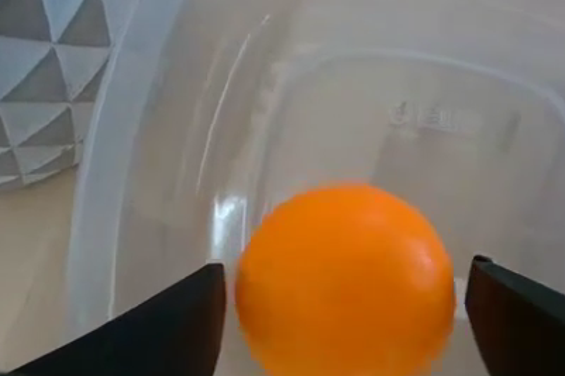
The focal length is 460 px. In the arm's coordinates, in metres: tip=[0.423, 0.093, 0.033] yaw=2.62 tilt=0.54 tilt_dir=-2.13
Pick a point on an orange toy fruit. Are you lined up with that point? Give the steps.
Orange toy fruit: pixel (347, 293)
Spot straight below the gripper: (342, 281)
Error right in the picture ~ -0.003 m
Error up in the picture ~ -0.003 m
Picture right, in the arm's axes = (cos(yaw), sin(yaw)) = (cos(2.62), sin(2.62)) = (-0.867, 0.498)
Picture up, in the arm's axes = (-sin(yaw), cos(yaw)) = (-0.498, -0.867)
Move = error right * picture right + error up * picture up = -0.003 * (-0.867, 0.498) + (-0.003) * (-0.498, -0.867) = (0.004, 0.001) m
Target = tip + move = (0.423, 0.093) + (0.004, 0.001) = (0.427, 0.094) m
Length of the move = sqrt(0.004**2 + 0.001**2) = 0.004 m
Lined up (within 0.02 m)? 0.004 < 0.02, so yes
